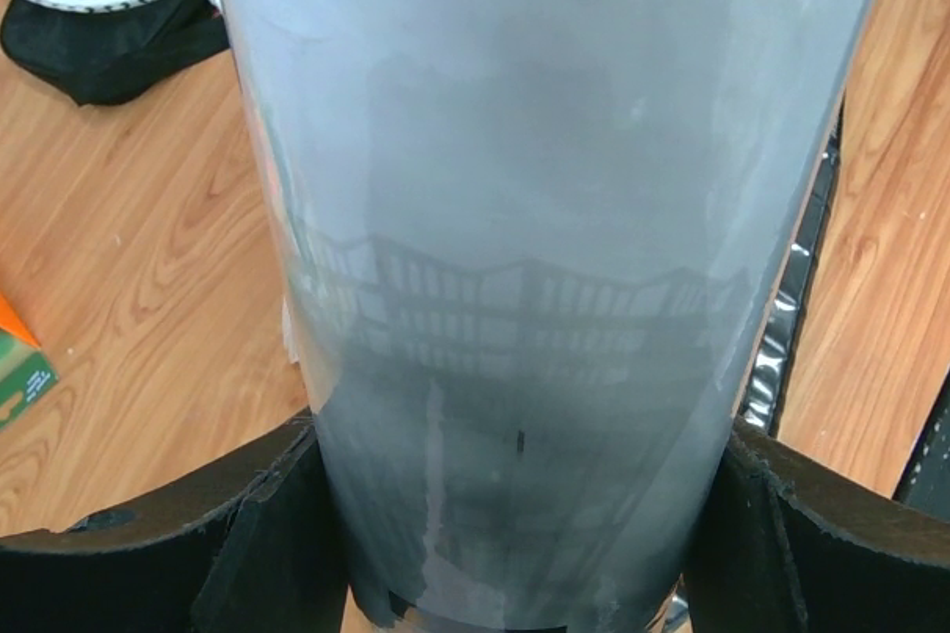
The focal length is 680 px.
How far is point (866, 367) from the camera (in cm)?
31.8
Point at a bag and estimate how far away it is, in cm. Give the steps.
Pixel: (101, 55)
Opposite edges: (112, 13), (116, 104)
Size in pixels = sqrt((116 - 112)^2 + (104 - 13)^2) = 91 px
Physical size ≈ 5.1 cm
Depth = focal length * physical size / size in pixels = 680 * 5.1 / 91 = 38.1 cm
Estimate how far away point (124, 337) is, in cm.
35.7
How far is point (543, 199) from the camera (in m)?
0.060
